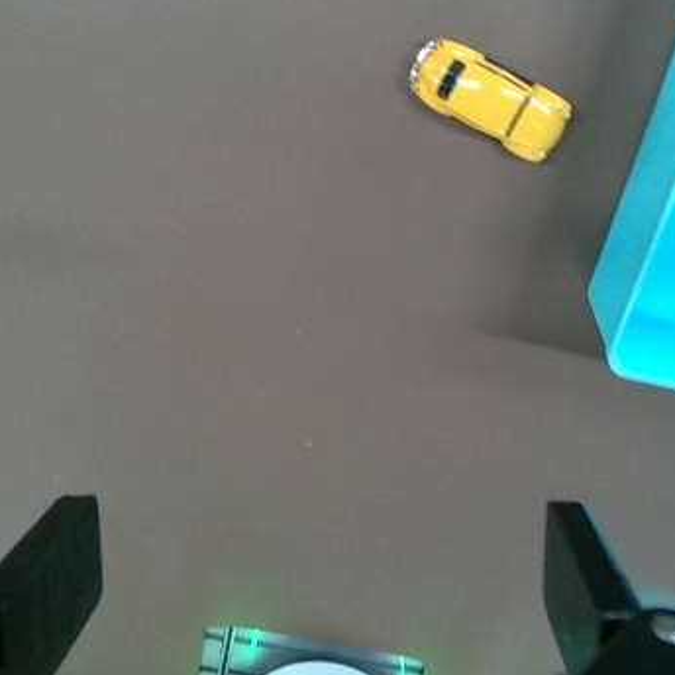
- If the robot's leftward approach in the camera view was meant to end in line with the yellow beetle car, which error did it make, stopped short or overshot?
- overshot
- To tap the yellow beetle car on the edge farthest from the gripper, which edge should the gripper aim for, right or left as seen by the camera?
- right
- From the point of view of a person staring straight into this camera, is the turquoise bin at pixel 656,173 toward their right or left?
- left
